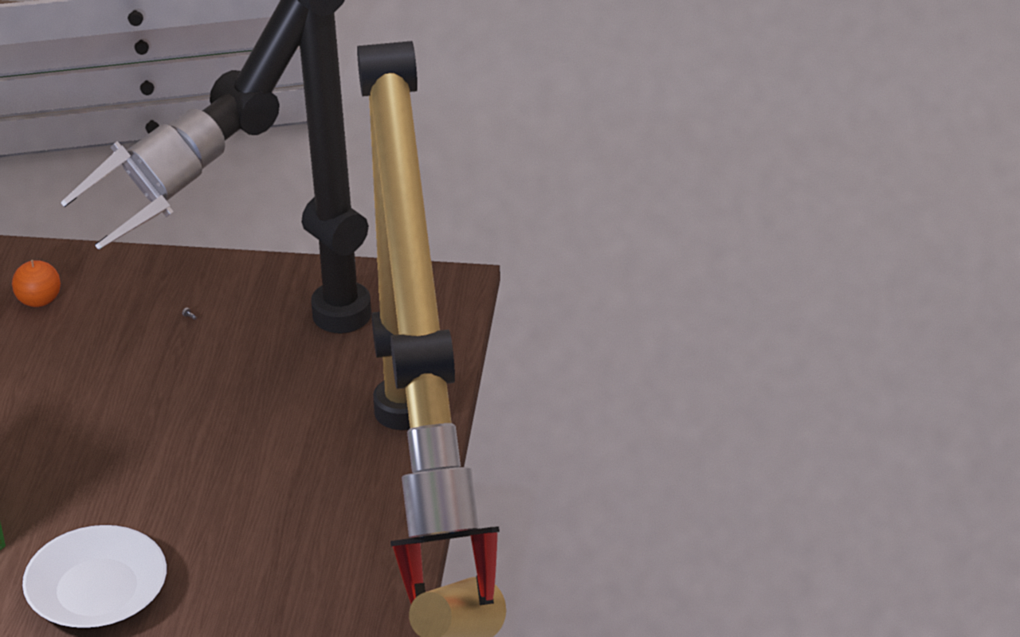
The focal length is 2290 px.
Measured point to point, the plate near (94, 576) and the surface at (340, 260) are 0.54 m apart.
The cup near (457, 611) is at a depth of 2.28 m.
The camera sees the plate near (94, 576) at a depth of 2.65 m.
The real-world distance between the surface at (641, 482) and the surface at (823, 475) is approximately 0.29 m.
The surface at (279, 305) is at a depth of 3.04 m.
